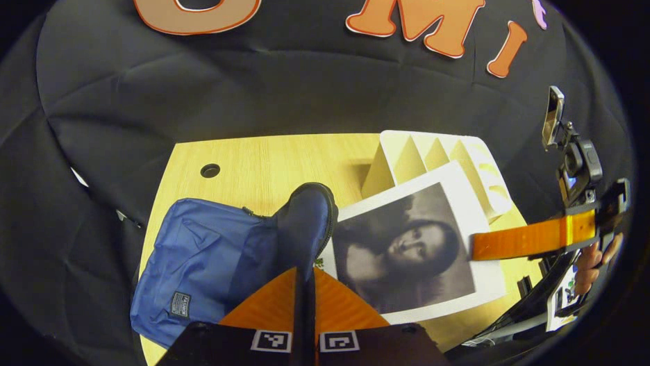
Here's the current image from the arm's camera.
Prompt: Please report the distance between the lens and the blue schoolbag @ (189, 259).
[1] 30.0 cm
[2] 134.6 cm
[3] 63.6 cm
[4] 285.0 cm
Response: [1]

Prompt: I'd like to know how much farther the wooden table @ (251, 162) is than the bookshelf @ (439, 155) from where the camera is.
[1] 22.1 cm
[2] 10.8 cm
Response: [2]

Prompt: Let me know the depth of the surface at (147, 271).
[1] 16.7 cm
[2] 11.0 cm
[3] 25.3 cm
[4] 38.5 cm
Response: [3]

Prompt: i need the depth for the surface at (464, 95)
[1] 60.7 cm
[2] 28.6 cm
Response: [1]

